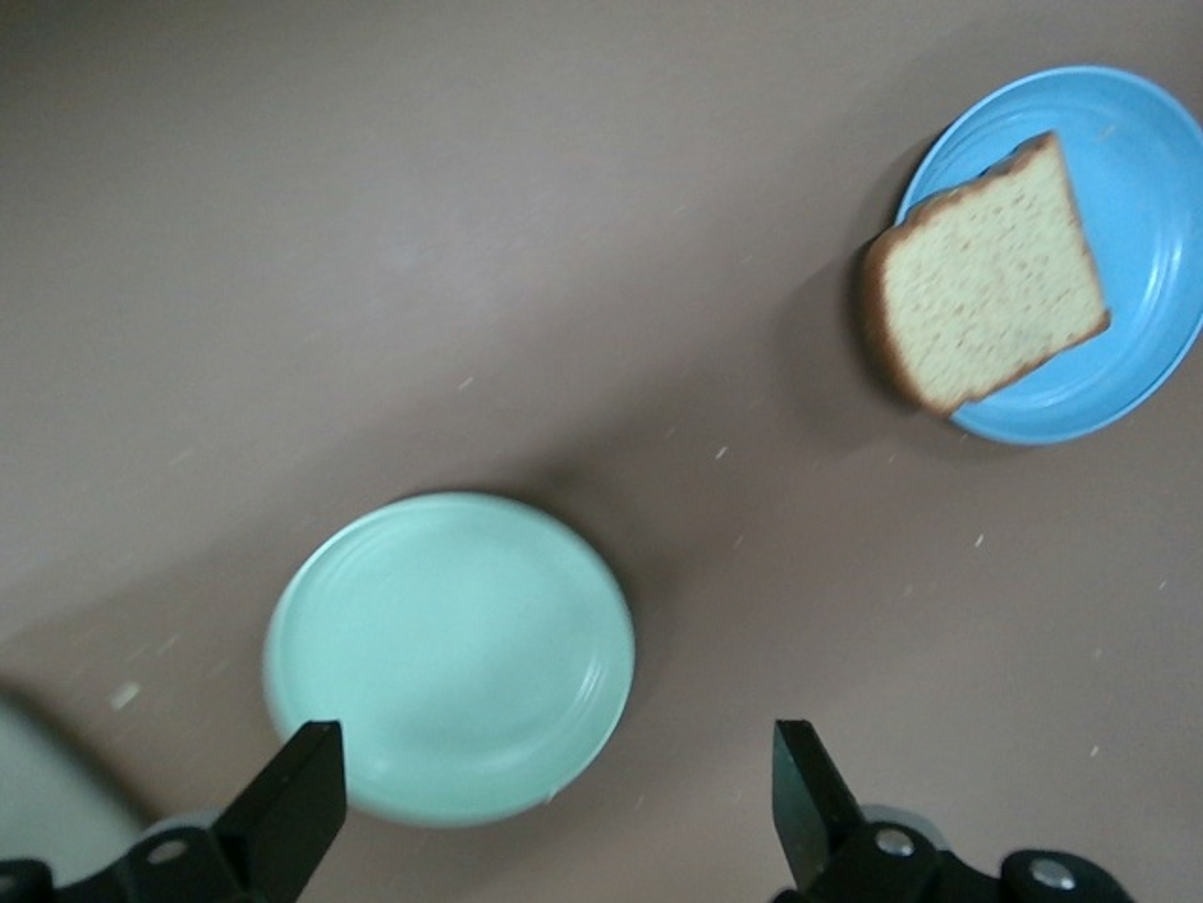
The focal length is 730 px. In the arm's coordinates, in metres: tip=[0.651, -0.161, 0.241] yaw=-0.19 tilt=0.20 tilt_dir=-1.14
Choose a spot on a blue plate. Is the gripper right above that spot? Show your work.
Blue plate: at (1130, 140)
Going straight down, the gripper lands at: (535, 460)
Error right in the image: about 0.335 m
Error up in the image: about 0.167 m
Image right, in the arm's axes = (cos(yaw), sin(yaw)) = (cos(-0.19), sin(-0.19)) = (0.982, -0.189)
Image up, in the arm's axes = (-sin(yaw), cos(yaw)) = (0.189, 0.982)
Move = error right * image right + error up * image up = 0.335 * (0.982, -0.189) + 0.167 * (0.189, 0.982) = (0.361, 0.101) m
New position = tip + move = (0.651, -0.161) + (0.361, 0.101) = (1.012, -0.060) m
Length of the move = sqrt(0.361^2 + 0.101^2) = 0.375 m
Lined up (within 0.02 m)? 0.375 >= 0.02, so no
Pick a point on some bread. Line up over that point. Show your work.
Bread: at (980, 286)
Going straight down, the gripper lands at: (535, 460)
Error right in the image: about 0.235 m
Error up in the image: about 0.091 m
Image right, in the arm's axes = (cos(yaw), sin(yaw)) = (cos(-0.19), sin(-0.19)) = (0.982, -0.189)
Image up, in the arm's axes = (-sin(yaw), cos(yaw)) = (0.189, 0.982)
Move = error right * image right + error up * image up = 0.235 * (0.982, -0.189) + 0.091 * (0.189, 0.982) = (0.248, 0.045) m
New position = tip + move = (0.651, -0.161) + (0.248, 0.045) = (0.899, -0.116) m
Length of the move = sqrt(0.248^2 + 0.045^2) = 0.252 m
Lined up already (within 0.02 m)? 0.252 >= 0.02, so no
